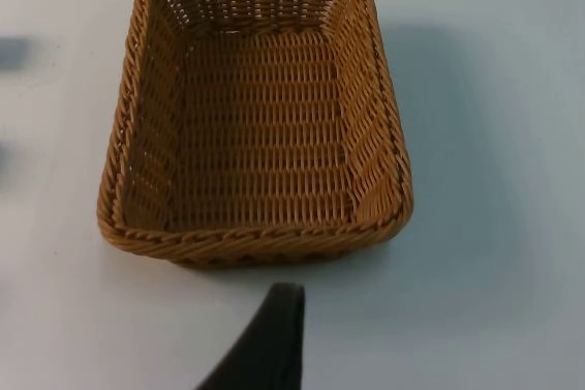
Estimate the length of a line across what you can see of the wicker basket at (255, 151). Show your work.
Actual size ≈ 19.2 cm
Edges: (116, 114), (397, 114)
Size in the image = 397 - 116 = 281 px
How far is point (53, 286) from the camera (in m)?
0.42
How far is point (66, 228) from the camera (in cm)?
45.1
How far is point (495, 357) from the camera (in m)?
0.40
